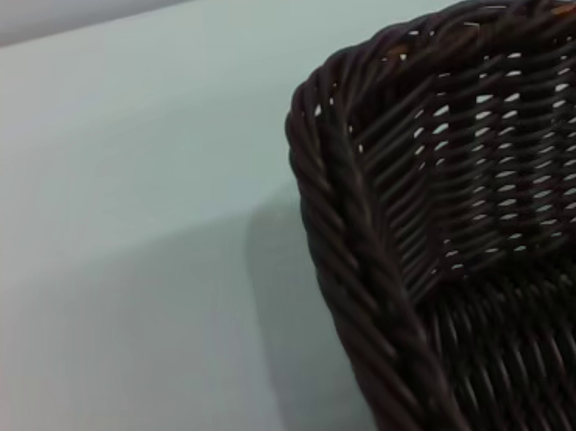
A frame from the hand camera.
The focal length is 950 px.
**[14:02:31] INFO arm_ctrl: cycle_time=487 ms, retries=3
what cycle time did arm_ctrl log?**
487 ms

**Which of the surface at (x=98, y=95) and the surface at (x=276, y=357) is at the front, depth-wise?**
the surface at (x=276, y=357)

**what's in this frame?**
A dark brown woven basket, partly cut off at the right, on a plain pale surface with soft shadows to its left.

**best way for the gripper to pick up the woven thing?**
Pinch the thick braided rim gently, since a hard squeeze could bend or crack the weave.

